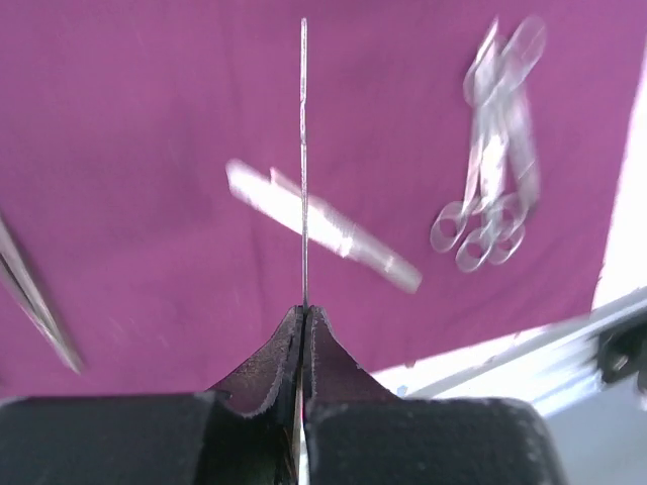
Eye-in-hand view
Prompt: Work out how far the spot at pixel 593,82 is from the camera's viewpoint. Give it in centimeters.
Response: Roughly 27.4 cm.

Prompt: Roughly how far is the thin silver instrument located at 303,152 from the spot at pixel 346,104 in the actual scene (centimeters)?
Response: Roughly 3.7 cm.

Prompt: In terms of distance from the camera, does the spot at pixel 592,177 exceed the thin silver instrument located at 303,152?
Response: Yep.

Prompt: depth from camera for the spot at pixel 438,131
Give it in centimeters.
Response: Roughly 25.4 cm.

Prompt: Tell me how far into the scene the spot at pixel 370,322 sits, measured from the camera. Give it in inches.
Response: Roughly 11.6 in.

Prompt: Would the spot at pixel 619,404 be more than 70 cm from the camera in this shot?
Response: Nope.

